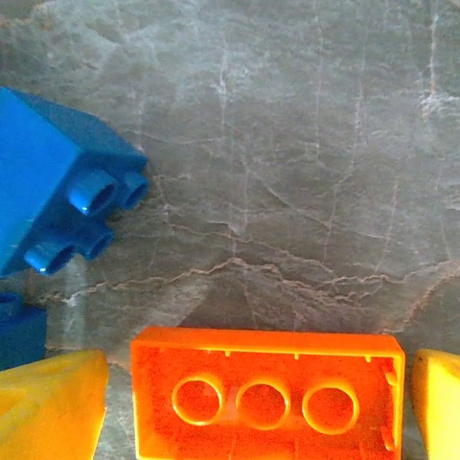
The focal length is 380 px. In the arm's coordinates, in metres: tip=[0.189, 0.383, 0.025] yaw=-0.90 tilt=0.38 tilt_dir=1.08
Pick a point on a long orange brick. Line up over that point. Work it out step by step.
Long orange brick: at (266, 393)
Going straight down, the gripper lands at: (259, 367)
Gap right in the image ≈ 0.002 m
Gap up in the image ≈ -0.008 m
Image right, in the arm's axes = (cos(yaw), sin(yaw)) = (cos(-0.90), sin(-0.90)) = (0.622, -0.783)
Image up, in the arm's axes = (-sin(yaw), cos(yaw)) = (0.783, 0.622)
Move = gap right × image right + gap up × image up = 0.002 × (0.622, -0.783) + (-0.008) × (0.783, 0.622) = (-0.005, -0.007) m
New position = tip + move = (0.189, 0.383) + (-0.005, -0.007) = (0.184, 0.376) m
Distance to move = √((-0.005)² + (-0.007)²) = 0.009 m
Lined up before moving (within 0.02 m)? 0.009 < 0.02, so yes
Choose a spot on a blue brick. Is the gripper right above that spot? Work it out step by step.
Blue brick: at (34, 186)
Going straight down, the gripper lands at: (259, 367)
Gap right in the image ≈ -0.039 m
Gap up in the image ≈ 0.045 m
Image right, in the arm's axes = (cos(yaw), sin(yaw)) = (cos(-0.90), sin(-0.90)) = (0.622, -0.783)
Image up, in the arm's axes = (-sin(yaw), cos(yaw)) = (0.783, 0.622)
Move = gap right × image right + gap up × image up = -0.039 × (0.622, -0.783) + 0.045 × (0.783, 0.622) = (0.011, 0.059) m
New position = tip + move = (0.189, 0.383) + (0.011, 0.059) = (0.200, 0.442) m
Distance to move = √(0.011² + 0.059²) = 0.060 m
Lined up (within 0.02 m)? 0.060 ≥ 0.02, so no
